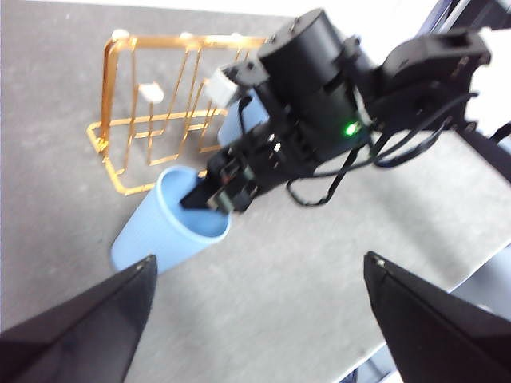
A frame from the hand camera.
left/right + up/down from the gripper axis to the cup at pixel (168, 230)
It's 8.1 centimetres left and 7.0 centimetres down in the gripper's frame.

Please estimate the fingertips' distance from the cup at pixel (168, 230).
About 20.0 centimetres straight-line.

